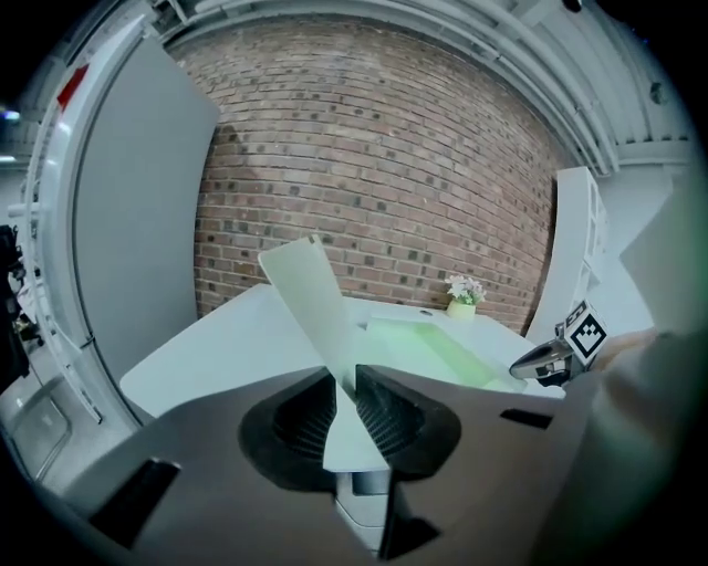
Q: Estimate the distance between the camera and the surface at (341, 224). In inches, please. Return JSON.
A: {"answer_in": 25.7}
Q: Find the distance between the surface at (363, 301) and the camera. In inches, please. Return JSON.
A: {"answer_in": 27.2}
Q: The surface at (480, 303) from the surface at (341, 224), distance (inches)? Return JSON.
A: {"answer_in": 34.3}
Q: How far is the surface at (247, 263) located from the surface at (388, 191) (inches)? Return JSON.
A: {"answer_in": 26.5}
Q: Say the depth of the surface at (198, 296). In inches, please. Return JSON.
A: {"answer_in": 26.0}
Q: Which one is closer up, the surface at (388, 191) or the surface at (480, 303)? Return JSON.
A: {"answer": "surface at (388, 191)"}
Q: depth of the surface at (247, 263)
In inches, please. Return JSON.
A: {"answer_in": 25.7}
